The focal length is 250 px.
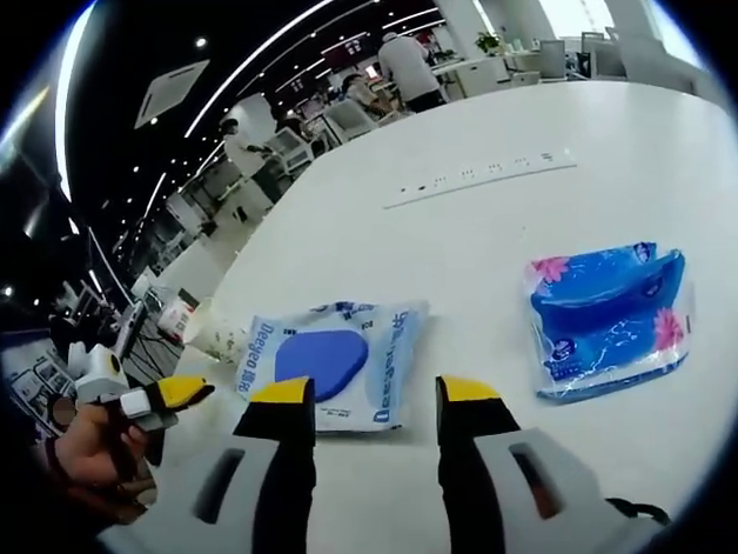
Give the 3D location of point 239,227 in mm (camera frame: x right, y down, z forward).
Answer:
(-2555, -965, 4359)

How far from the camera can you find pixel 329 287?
301 millimetres

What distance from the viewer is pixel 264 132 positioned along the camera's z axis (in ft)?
13.968

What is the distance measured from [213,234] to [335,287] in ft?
18.921

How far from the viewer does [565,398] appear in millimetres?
104

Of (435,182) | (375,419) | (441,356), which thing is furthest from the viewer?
(435,182)

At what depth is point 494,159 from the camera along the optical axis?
31.0 cm

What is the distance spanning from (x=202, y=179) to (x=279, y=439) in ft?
20.533

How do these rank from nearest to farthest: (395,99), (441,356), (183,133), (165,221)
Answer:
(441,356) < (395,99) < (183,133) < (165,221)

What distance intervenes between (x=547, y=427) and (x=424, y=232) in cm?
23.3

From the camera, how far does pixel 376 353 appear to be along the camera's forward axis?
6.98 inches

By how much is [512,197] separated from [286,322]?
29.6 centimetres

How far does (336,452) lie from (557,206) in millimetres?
309

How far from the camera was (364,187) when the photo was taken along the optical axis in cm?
45.9

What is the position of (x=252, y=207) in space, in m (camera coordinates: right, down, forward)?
(-2.267, -1.337, 4.316)

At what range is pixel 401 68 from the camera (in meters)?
1.715

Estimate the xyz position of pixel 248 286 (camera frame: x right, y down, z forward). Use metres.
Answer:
(-0.229, 0.018, 0.435)

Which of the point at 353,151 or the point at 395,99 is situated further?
the point at 395,99

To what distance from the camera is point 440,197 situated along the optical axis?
31.3 centimetres

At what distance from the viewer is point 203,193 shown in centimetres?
461.5

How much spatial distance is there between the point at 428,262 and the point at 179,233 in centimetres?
631.1

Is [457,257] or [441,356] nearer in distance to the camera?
[441,356]

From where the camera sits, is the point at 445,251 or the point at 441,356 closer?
the point at 441,356
